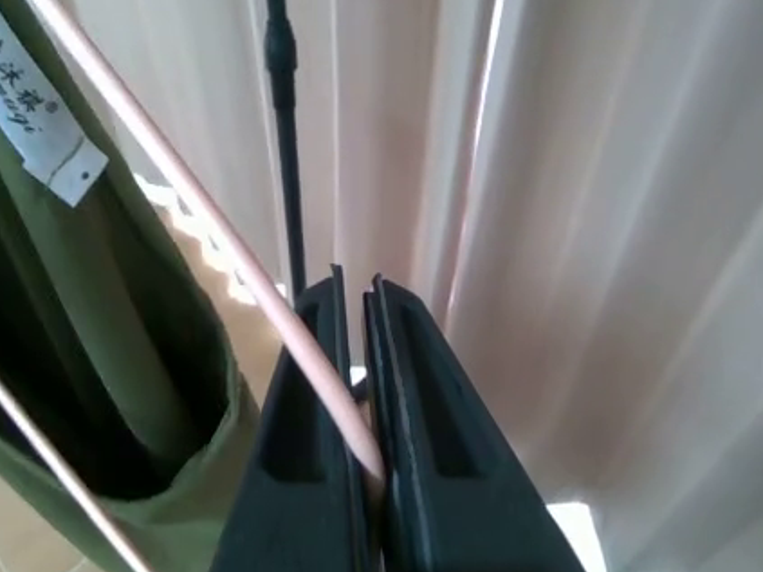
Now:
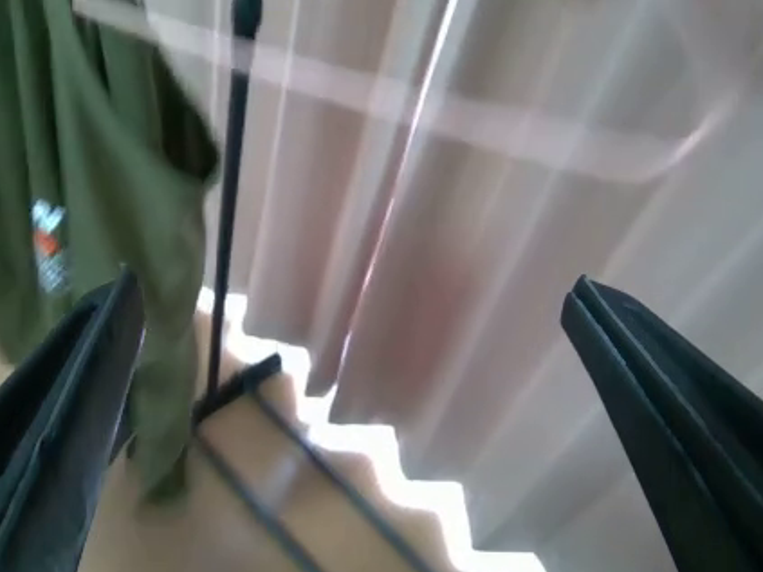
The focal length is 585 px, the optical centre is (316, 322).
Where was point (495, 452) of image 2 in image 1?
[622, 469]
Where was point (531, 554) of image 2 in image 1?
out of view
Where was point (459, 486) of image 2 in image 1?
[586, 505]
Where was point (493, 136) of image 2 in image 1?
[569, 139]
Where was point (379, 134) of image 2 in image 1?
[443, 152]
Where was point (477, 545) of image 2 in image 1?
out of view
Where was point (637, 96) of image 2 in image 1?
[741, 72]
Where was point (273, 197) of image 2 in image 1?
[345, 226]
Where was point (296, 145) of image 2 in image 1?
[359, 173]
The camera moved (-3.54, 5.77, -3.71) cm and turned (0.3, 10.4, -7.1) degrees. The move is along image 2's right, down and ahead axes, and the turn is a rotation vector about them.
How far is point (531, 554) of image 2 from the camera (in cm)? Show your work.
Match in image 1: out of view, so can't triangulate
Estimated depth: about 105.0 cm
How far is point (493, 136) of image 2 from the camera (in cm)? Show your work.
Match in image 1: (569, 139)
Lens distortion: small
Without the rotation = (569, 139) rotated by (-0.3, -10.4, 7.1) degrees = (470, 178)
Parallax in y = 178 - 136 = 42 px
Pixels from centre = 178 - 322 = -144 px
Depth = (focal length * move down - pixels from centre * move ahead) / parallax = (585 * 5.77 - (-144) * (-3.71)) / 42 = (3375.45 - 534.24) / 42 = 2841.21 / 42 = 67.6 cm
